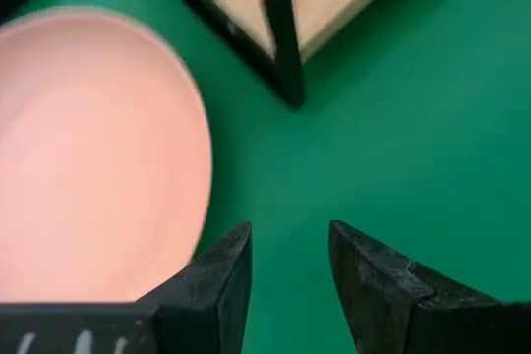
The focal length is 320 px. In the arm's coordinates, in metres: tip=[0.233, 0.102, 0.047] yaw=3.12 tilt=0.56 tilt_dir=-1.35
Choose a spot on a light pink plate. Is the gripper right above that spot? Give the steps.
Light pink plate: at (79, 147)
Spot straight below the gripper: (299, 238)
Error right in the image ≈ -0.141 m
Error up in the image ≈ 0.058 m
Image right, in the arm's axes = (cos(yaw), sin(yaw)) = (cos(3.12), sin(3.12)) = (-1.000, 0.022)
Image up, in the arm's axes = (-sin(yaw), cos(yaw)) = (-0.022, -1.000)
Move = error right · image right + error up · image up = -0.141 · (-1.000, 0.022) + 0.058 · (-0.022, -1.000) = (0.140, -0.061) m
Target = tip + move = (0.233, 0.102) + (0.140, -0.061) = (0.373, 0.041) m
Distance to move = √(0.140² + (-0.061)²) = 0.153 m
Lined up (within 0.02 m)? 0.153 ≥ 0.02, so no
